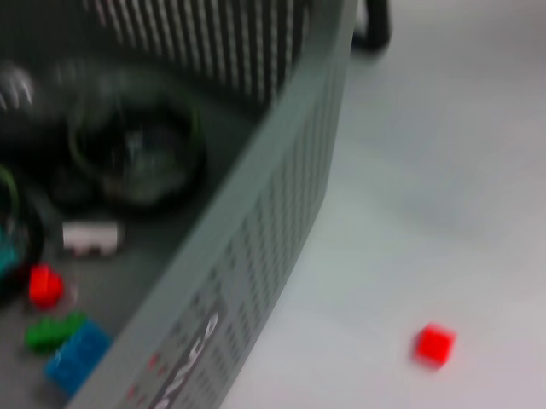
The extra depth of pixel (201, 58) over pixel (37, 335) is 2.3 inches.
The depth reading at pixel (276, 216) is 8.5 inches.
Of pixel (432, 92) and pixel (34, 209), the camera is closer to pixel (34, 209).
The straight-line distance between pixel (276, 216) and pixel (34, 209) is 6.6 inches.
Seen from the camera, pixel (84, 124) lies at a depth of 12.4 inches.
